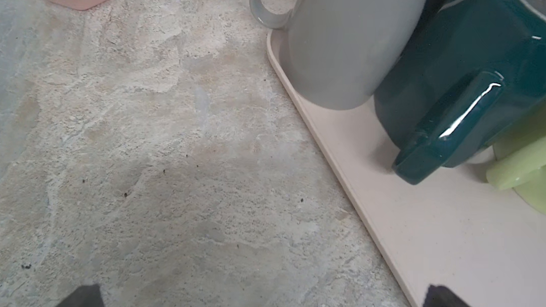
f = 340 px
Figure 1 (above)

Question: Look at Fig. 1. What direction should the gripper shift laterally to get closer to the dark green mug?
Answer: Right

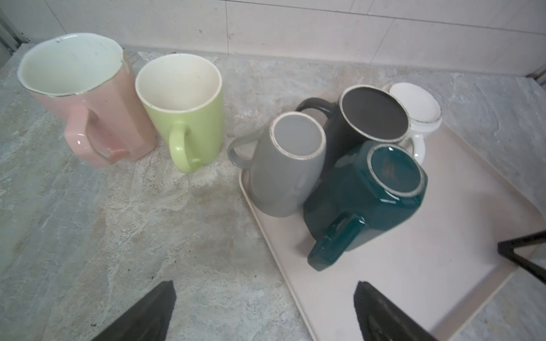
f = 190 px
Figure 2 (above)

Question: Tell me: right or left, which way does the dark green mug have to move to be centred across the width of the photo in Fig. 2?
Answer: Left

